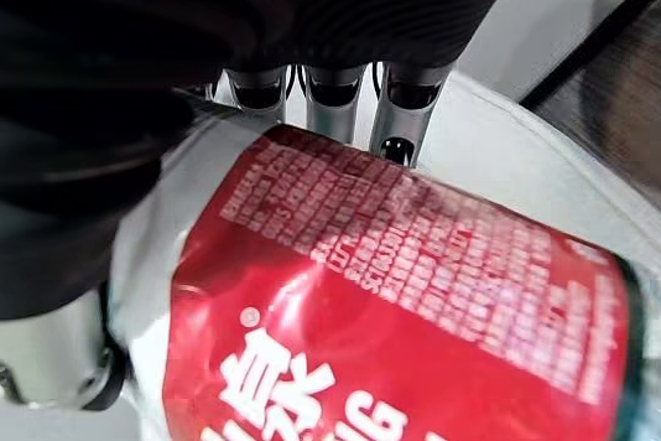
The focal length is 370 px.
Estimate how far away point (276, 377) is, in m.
0.060
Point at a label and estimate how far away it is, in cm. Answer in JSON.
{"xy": [375, 323], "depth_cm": 6.2}
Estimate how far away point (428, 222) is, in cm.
7.1
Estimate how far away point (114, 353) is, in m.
0.073
